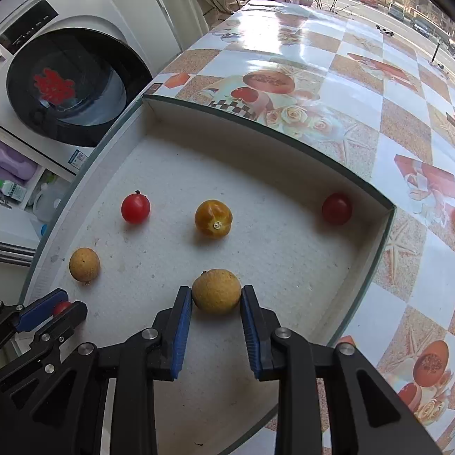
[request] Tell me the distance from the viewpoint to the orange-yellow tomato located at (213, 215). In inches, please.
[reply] 4.8 inches
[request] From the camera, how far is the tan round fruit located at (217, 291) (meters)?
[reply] 0.109 meters
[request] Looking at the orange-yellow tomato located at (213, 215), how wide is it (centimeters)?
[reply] 2.2 centimeters
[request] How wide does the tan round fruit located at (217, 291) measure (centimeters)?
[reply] 2.7 centimeters
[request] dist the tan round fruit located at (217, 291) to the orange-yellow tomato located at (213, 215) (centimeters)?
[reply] 4.3 centimeters
